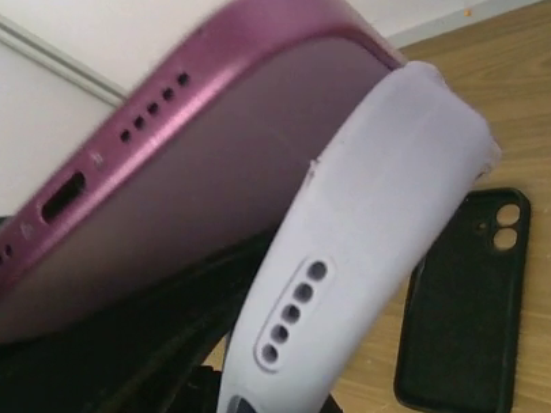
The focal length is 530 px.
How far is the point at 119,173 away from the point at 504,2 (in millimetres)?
480

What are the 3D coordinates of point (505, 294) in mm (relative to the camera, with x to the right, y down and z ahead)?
(142, 54, 334)

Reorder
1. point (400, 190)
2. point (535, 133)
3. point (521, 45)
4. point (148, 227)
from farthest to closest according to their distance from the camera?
point (521, 45) → point (535, 133) → point (148, 227) → point (400, 190)

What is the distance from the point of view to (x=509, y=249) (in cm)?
34.6

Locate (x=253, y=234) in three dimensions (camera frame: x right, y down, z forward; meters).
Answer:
(-0.004, 0.005, 0.089)

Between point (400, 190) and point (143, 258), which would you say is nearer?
point (400, 190)

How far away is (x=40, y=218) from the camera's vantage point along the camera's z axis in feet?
0.199

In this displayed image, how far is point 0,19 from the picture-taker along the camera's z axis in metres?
0.729

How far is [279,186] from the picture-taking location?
77 mm

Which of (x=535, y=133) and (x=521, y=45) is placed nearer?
(x=535, y=133)

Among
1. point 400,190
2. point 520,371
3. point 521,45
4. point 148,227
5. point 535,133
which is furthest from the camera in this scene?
point 521,45

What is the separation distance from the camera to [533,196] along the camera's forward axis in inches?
13.94

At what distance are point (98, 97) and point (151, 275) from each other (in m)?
0.811

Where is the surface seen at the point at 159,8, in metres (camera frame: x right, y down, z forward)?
(-0.135, -0.231, 0.617)

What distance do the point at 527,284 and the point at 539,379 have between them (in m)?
0.058

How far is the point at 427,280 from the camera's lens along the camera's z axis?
0.377 metres

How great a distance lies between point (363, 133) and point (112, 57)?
2.540 ft

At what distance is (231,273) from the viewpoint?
0.093 metres

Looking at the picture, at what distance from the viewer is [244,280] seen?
9.3 cm

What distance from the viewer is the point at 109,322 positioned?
0.088 metres

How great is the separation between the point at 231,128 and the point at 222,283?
42mm

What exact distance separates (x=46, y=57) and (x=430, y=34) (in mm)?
557

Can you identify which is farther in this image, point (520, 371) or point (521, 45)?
point (521, 45)
